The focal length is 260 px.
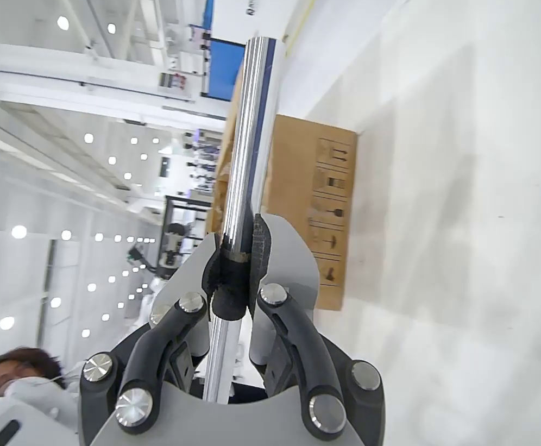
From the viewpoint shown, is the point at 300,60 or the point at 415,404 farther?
the point at 300,60

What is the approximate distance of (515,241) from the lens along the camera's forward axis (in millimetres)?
160

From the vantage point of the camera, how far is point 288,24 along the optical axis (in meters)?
3.405

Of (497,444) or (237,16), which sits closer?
(497,444)

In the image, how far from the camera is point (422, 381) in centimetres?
20.3

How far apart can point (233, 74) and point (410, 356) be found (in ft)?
15.362

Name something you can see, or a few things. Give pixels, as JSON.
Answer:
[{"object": "rod", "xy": [246, 131]}]

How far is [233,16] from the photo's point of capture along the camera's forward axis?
3208mm

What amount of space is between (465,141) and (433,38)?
4.57 inches

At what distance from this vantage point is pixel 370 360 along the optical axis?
265 millimetres

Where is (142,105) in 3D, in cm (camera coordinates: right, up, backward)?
(-206.1, 186.6, -392.5)

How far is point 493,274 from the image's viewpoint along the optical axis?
16.9 cm

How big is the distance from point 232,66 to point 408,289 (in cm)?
451.3

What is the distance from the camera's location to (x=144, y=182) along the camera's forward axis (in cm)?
643.6

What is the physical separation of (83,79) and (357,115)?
4617 mm

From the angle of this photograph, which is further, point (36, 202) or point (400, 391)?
point (36, 202)

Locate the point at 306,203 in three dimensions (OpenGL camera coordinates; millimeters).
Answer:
(40, 23, -331)

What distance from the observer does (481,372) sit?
0.541 feet
